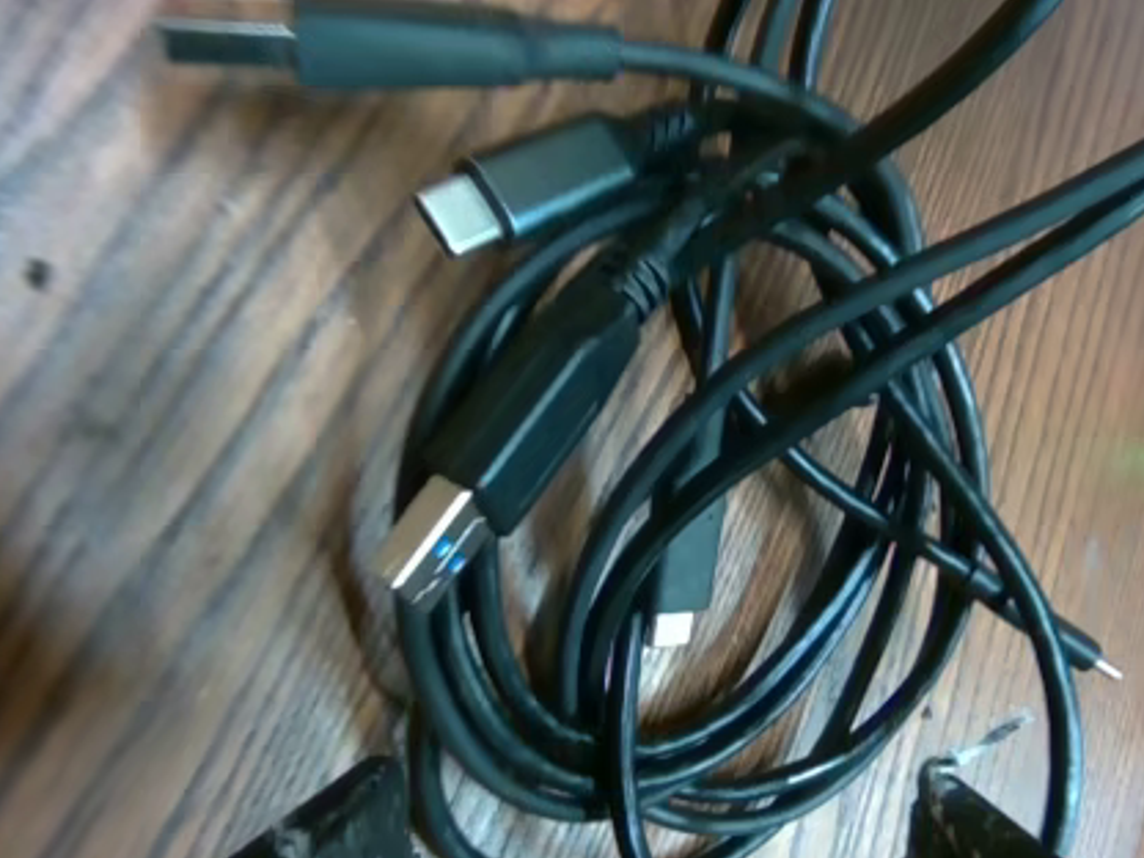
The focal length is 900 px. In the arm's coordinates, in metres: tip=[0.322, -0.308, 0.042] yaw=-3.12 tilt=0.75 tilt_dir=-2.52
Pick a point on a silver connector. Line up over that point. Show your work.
Silver connector: at (438, 534)
Spot straight below the gripper: (477, 708)
Offset right in the image ~ -0.012 m
Offset up in the image ~ 0.027 m
Image right, in the arm's axes = (cos(yaw), sin(yaw)) = (cos(-3.12), sin(-3.12)) = (-1.000, -0.022)
Image up, in the arm's axes = (-sin(yaw), cos(yaw)) = (0.022, -1.000)
Move = offset right * image right + offset up * image up = -0.012 * (-1.000, -0.022) + 0.027 * (0.022, -1.000) = (0.013, -0.027) m
Target = tip + move = (0.322, -0.308) + (0.013, -0.027) = (0.335, -0.335) m
Distance to move = sqrt(0.013**2 + (-0.027)**2) = 0.030 m
Lined up already (within 0.02 m)? 0.030 >= 0.02, so no
